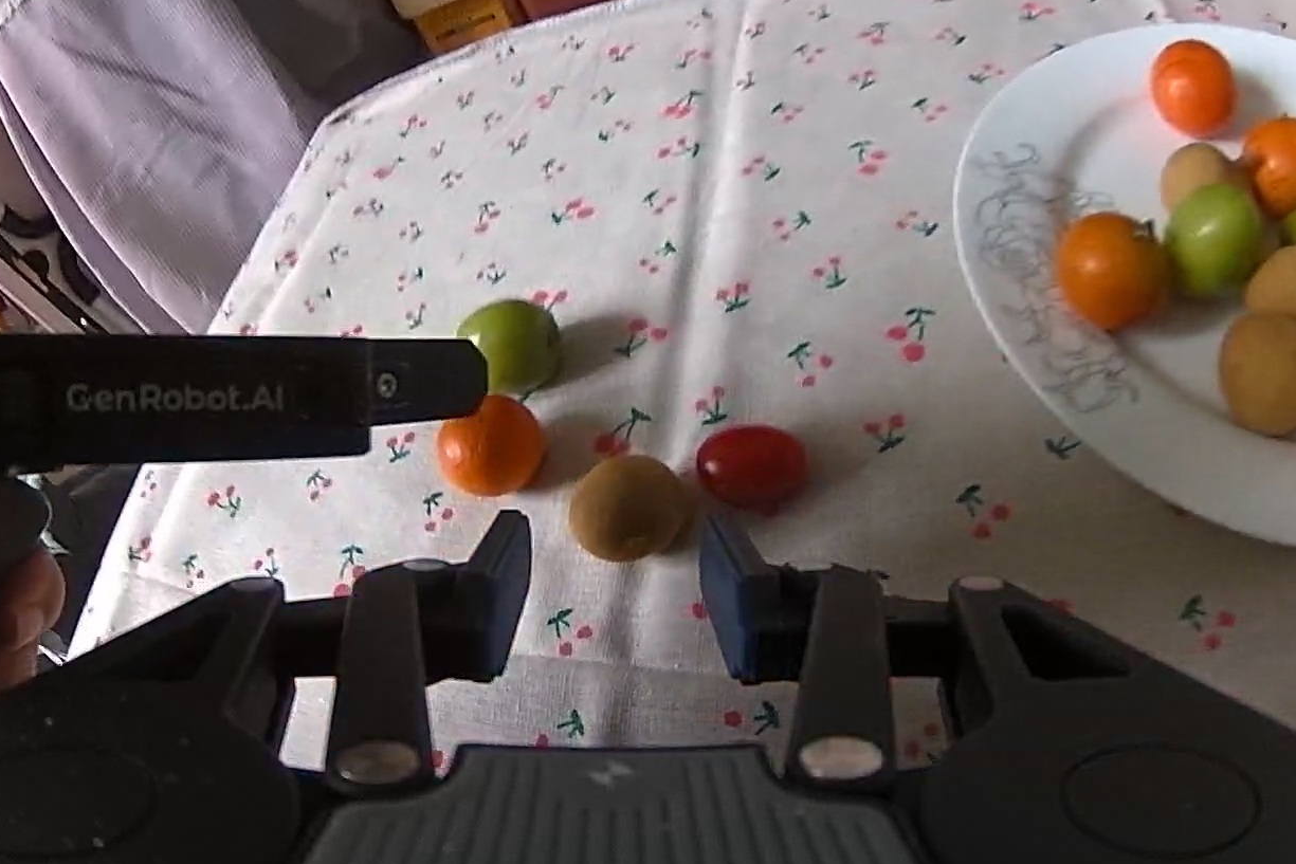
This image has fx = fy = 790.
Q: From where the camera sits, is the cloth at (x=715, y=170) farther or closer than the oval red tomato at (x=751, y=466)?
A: Farther.
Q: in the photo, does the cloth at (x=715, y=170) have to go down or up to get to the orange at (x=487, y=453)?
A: Down.
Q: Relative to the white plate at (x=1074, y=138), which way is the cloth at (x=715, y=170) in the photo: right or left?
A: Left.
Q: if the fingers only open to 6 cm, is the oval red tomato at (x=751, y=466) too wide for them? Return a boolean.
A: False
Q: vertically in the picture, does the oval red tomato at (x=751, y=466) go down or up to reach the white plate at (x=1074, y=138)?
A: Up.
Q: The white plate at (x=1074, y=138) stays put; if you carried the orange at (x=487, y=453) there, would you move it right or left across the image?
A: Right.
